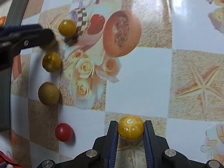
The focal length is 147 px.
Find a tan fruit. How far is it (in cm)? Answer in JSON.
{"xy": [49, 93], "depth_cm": 14.4}
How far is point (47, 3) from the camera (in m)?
0.173
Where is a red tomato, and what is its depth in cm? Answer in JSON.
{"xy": [63, 132], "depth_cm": 14.4}
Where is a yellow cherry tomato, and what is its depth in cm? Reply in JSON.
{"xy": [130, 130], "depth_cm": 10.4}
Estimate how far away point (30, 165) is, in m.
0.179
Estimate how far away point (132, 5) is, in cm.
14.2
